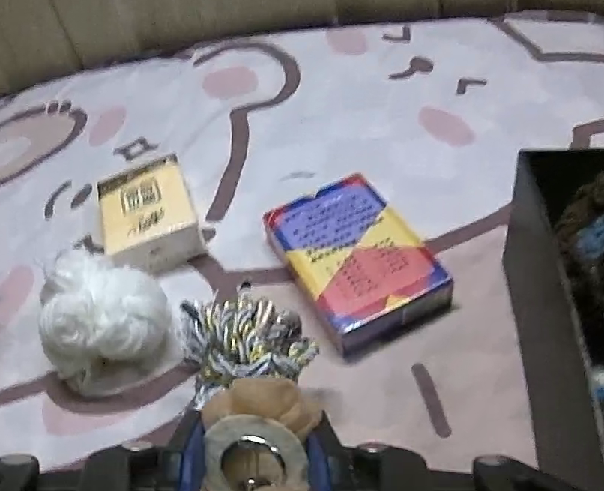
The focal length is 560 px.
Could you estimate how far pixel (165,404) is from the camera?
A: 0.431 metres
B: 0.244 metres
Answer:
B
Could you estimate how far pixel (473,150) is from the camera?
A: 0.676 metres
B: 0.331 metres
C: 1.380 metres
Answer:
B
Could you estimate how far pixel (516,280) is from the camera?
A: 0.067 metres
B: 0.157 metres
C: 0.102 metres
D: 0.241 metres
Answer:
D
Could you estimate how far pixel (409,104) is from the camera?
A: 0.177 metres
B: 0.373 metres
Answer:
B
